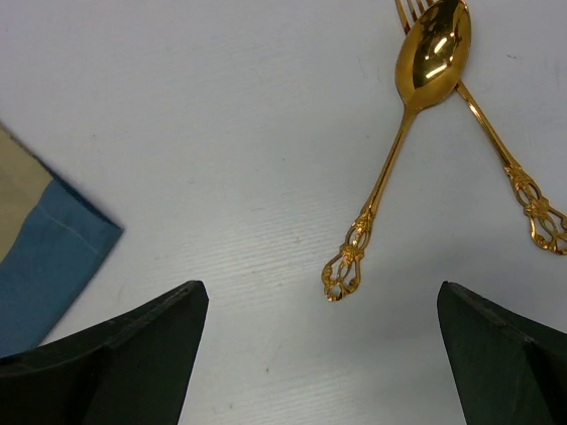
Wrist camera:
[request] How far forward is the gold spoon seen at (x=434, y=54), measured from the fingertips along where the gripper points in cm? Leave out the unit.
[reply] 16.0
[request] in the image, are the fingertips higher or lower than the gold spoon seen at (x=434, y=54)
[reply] Lower.
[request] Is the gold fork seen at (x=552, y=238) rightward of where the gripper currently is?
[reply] Yes.
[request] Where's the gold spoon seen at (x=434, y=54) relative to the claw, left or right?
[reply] right
